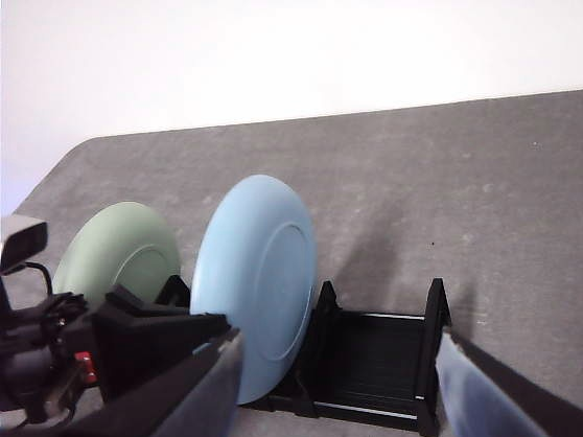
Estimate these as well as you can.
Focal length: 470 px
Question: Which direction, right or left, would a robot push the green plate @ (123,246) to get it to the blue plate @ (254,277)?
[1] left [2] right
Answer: 2

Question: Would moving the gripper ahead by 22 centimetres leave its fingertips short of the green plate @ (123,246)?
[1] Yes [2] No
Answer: 1

